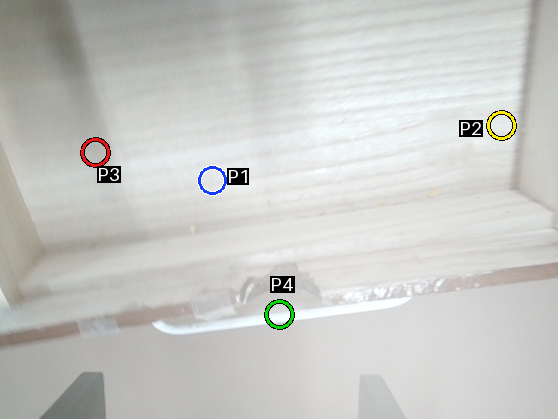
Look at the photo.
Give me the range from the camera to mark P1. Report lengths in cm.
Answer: 25.8cm.
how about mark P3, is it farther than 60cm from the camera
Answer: No.
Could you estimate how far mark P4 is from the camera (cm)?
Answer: 25.4cm.
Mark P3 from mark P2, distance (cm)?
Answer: 23.4cm.
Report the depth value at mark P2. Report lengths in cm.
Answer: 25.3cm.
